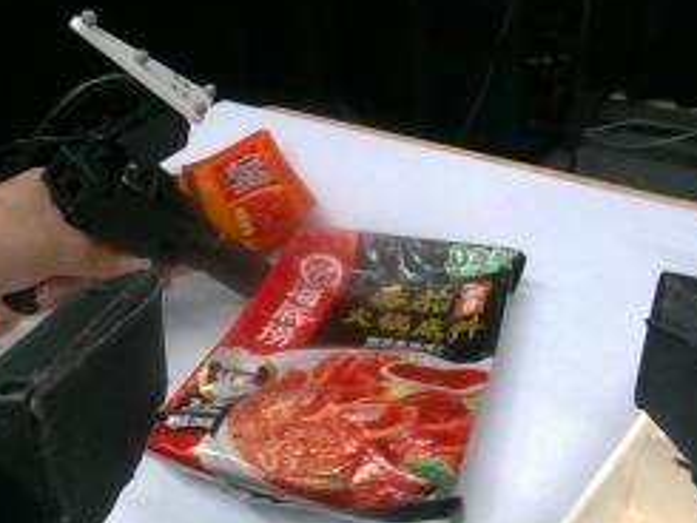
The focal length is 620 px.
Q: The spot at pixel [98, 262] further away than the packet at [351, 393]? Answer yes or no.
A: Yes
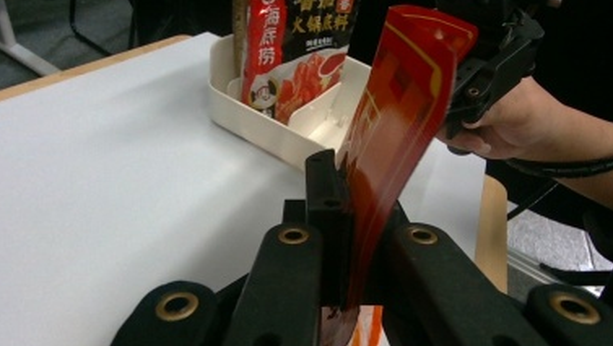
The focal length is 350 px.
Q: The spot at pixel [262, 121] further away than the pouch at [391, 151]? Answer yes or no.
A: Yes
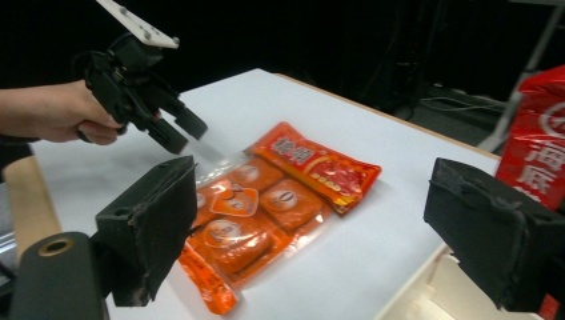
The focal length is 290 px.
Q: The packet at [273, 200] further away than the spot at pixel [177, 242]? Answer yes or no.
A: Yes
